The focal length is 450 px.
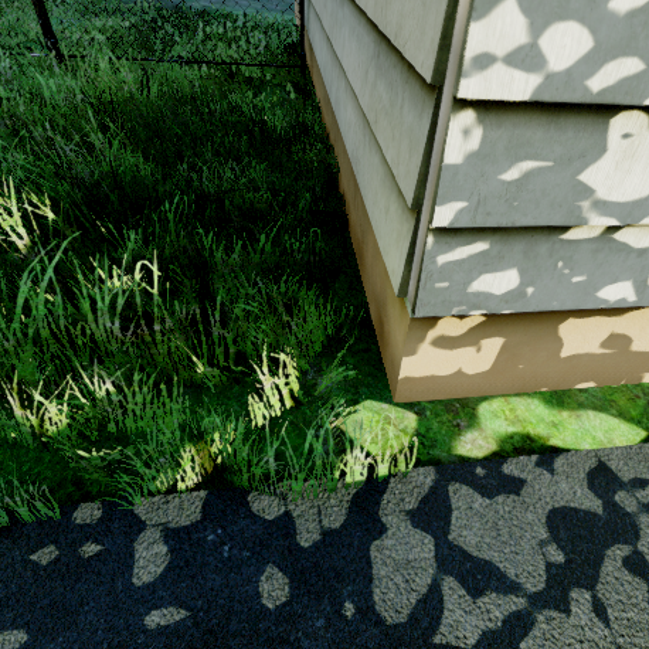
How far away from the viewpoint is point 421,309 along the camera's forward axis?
1103 mm

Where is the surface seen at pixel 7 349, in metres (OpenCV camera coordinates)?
(-0.86, 0.07, 1.33)

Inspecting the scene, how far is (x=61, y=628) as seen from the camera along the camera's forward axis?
925 millimetres

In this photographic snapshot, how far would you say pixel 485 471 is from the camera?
1.17m

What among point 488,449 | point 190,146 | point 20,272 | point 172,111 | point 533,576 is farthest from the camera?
point 172,111

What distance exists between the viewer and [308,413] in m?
1.36

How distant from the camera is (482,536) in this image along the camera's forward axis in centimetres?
104

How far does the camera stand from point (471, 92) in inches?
30.8

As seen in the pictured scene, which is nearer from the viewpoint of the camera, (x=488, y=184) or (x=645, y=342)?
(x=488, y=184)

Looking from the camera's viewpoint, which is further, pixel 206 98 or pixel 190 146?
pixel 206 98

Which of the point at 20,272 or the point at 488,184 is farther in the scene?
the point at 20,272

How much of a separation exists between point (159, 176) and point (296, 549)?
1.52 meters

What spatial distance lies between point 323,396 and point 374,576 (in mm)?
554

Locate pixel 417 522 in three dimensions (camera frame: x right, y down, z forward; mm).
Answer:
(230, 483, 1069)

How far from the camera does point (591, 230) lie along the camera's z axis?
1.01 metres

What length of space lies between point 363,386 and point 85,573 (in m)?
0.84

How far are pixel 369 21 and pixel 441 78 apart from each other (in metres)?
0.76

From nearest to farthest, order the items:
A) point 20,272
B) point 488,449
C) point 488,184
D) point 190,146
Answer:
point 488,184, point 488,449, point 20,272, point 190,146

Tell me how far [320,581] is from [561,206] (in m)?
0.97

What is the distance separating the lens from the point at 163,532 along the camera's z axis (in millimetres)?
1063

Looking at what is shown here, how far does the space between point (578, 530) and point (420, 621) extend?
46cm

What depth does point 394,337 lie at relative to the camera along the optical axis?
52.6 inches

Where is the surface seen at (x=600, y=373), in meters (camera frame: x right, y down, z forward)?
(0.90, 0.16, 1.39)
